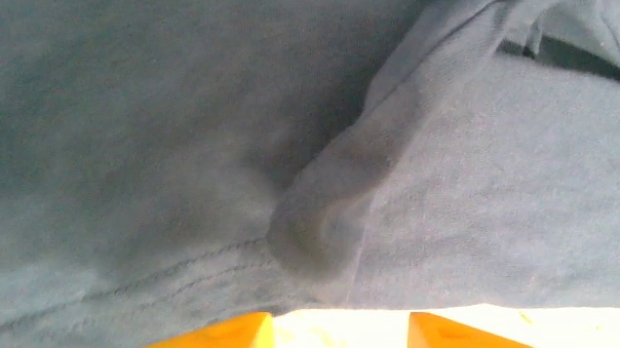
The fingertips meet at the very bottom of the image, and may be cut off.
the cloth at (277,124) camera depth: 4 inches
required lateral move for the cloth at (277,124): Left
